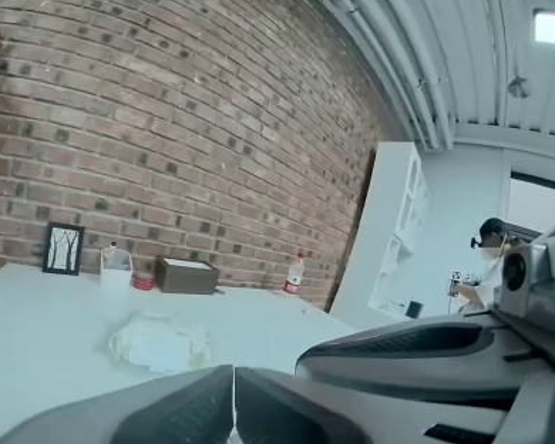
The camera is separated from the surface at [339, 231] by 1483 mm.
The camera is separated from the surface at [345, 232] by 1538 mm.
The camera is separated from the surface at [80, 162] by 468 mm.
